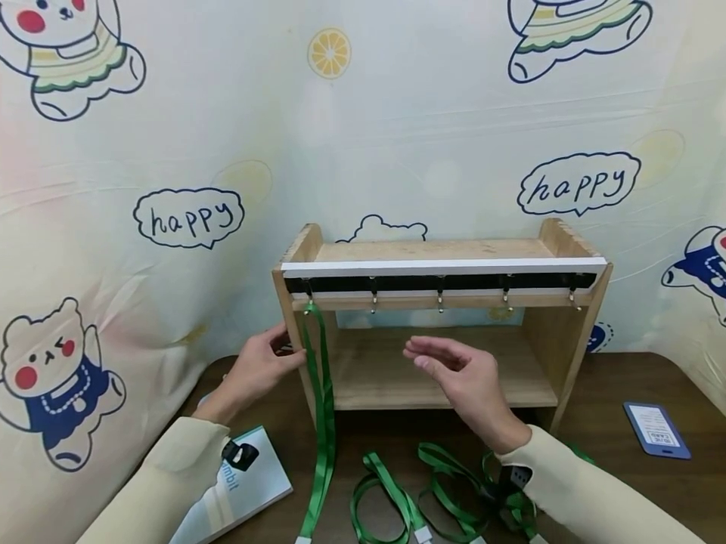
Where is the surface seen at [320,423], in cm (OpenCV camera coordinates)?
(-6.2, 25.1, 54.0)

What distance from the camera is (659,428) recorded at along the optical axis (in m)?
0.565

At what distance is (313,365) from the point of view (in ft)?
1.611

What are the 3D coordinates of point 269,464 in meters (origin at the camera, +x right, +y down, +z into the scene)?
(-0.147, 0.341, 0.589)

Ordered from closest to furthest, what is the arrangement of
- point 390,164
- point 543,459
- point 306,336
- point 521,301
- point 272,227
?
point 543,459
point 521,301
point 306,336
point 390,164
point 272,227

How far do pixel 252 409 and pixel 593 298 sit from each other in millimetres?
629

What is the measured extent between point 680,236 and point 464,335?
17.05 inches

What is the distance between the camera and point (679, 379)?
0.677m

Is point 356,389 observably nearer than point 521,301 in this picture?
No

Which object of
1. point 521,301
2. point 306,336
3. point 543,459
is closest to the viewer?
point 543,459

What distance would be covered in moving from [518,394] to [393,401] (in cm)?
20.1

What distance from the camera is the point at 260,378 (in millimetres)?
445

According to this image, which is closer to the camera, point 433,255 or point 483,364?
point 483,364

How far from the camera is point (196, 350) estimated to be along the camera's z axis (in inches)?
31.39

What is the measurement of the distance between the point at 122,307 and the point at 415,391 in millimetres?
505

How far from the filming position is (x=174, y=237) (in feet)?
1.994

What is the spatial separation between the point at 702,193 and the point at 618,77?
0.272 meters

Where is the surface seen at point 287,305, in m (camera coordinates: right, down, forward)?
(-0.092, 0.047, 0.457)

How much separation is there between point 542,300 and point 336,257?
0.986 feet

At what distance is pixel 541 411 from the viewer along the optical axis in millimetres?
607

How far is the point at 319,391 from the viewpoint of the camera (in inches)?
19.99

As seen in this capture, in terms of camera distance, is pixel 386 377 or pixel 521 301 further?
pixel 386 377

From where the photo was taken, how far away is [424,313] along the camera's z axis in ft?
2.401
